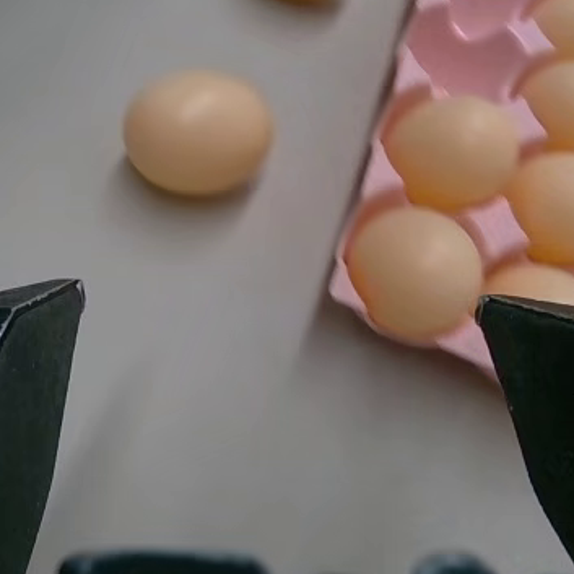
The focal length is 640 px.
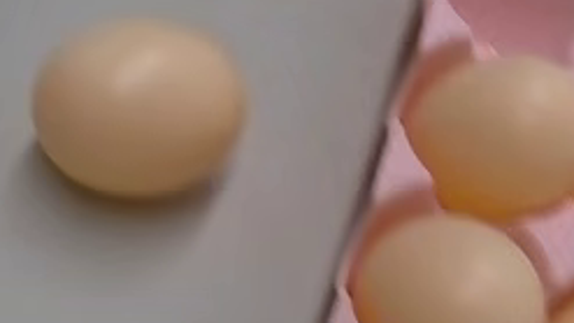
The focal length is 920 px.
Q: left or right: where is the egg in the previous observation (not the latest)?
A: left
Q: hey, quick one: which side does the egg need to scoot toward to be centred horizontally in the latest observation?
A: right
